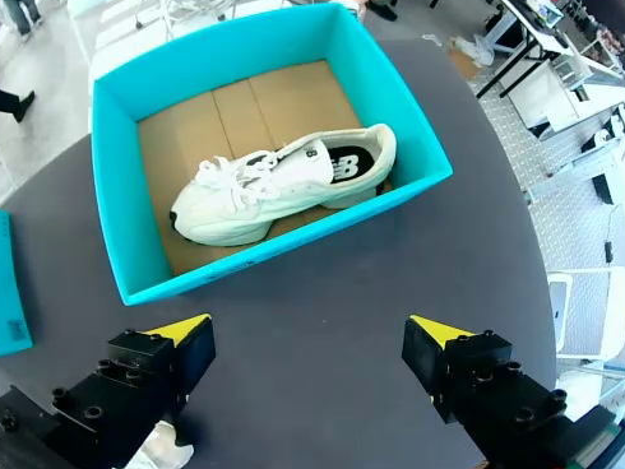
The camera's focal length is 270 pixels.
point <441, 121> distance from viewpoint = 43.8 centimetres.
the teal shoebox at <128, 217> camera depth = 26.3 centimetres.
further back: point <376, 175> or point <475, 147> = Point <475, 147>.
